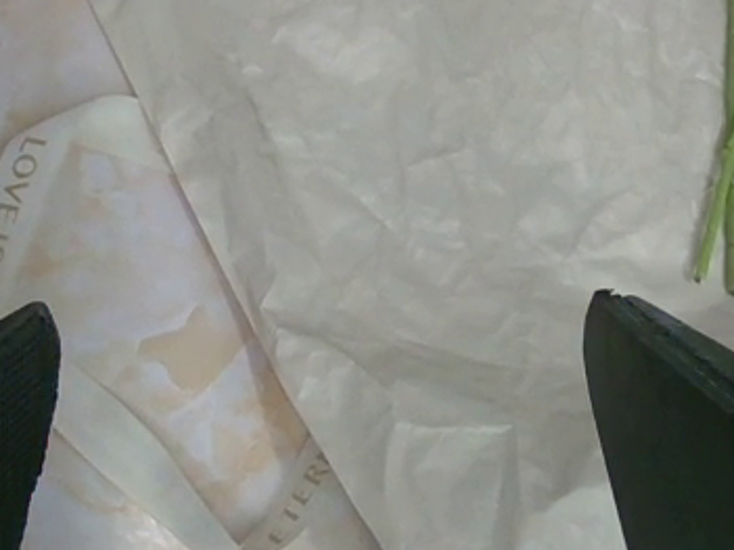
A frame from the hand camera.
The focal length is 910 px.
3D dist the spot at (318,400) to the spot at (369,371) (centimeters) = 2
the spot at (369,371) camera distance (centimeters) = 35
camera range to the spot at (293,180) (centimeters) = 37
point-to-point distance the spot at (308,218)–the spot at (479,19) (centimeters) = 12
the spot at (185,258)–the spot at (293,180) distance (centimeters) = 5
the spot at (318,400) depth (centimeters) = 35
